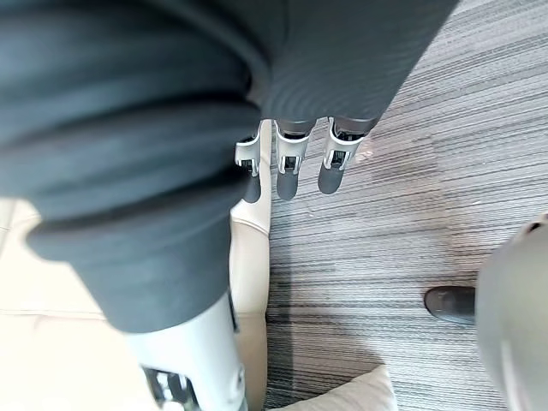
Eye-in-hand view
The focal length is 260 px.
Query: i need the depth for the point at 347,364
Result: Maybe 55.9 cm.
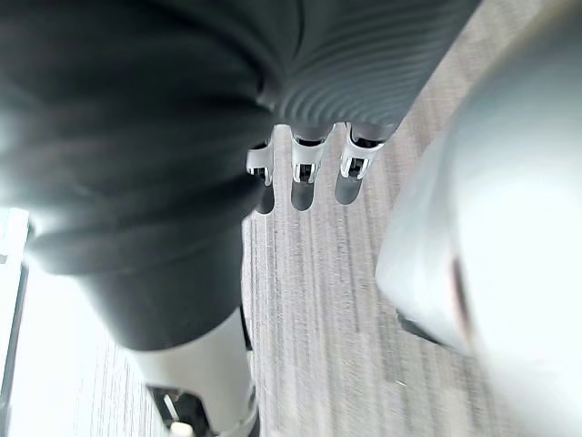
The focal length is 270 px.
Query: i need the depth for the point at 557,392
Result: Maybe 10.0 cm.
